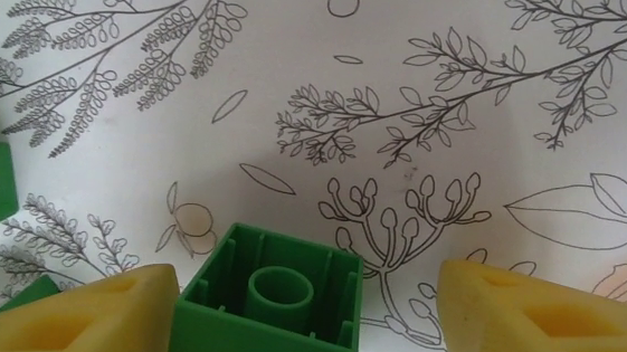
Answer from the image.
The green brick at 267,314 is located 19mm from the end effector's fingertips.
